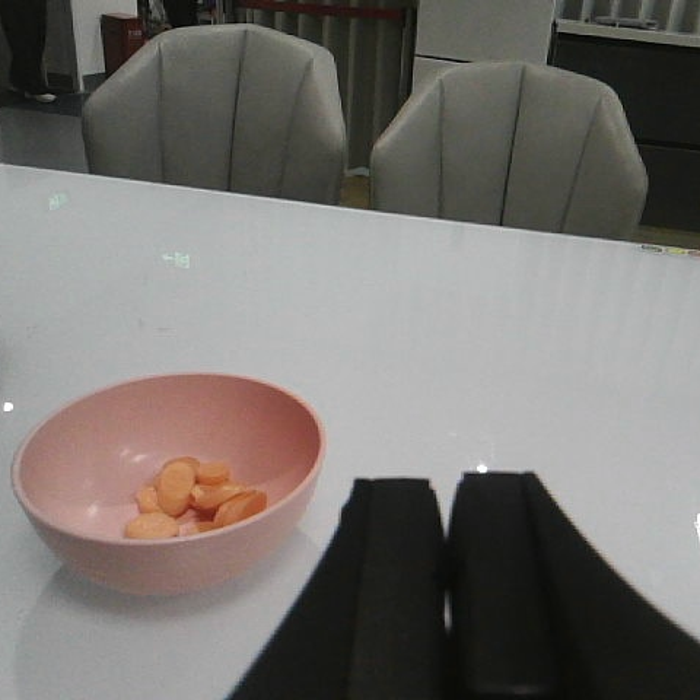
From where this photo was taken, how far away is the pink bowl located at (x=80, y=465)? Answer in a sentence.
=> The pink bowl located at (x=80, y=465) lies at roughly 347 mm from the camera.
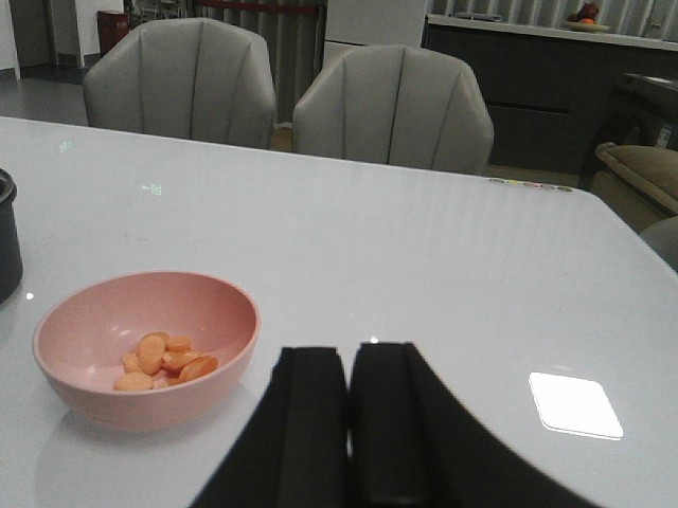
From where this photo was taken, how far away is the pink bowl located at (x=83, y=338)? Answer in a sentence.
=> The pink bowl located at (x=83, y=338) lies at roughly 348 mm from the camera.
